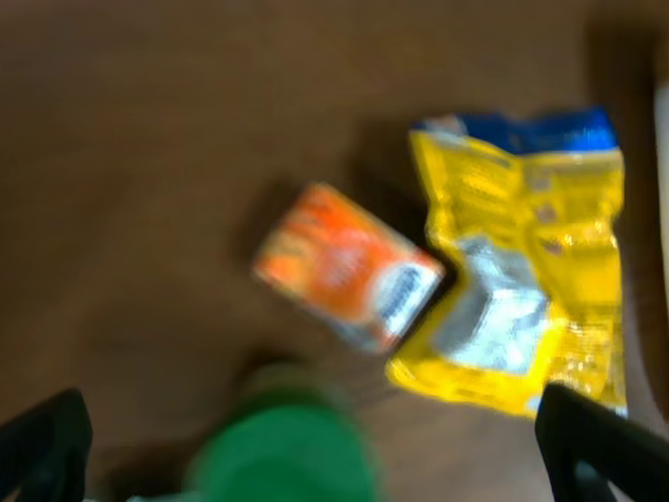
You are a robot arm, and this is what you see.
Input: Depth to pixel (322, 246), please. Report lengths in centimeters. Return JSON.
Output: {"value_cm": 21.5}
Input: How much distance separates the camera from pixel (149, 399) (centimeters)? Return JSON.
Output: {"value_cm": 23.0}
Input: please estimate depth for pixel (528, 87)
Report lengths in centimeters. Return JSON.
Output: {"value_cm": 26.3}
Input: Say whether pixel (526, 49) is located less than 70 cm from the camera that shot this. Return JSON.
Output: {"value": true}
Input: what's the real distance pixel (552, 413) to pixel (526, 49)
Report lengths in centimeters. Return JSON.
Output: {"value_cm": 23.8}
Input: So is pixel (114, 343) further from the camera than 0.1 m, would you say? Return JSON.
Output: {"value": true}
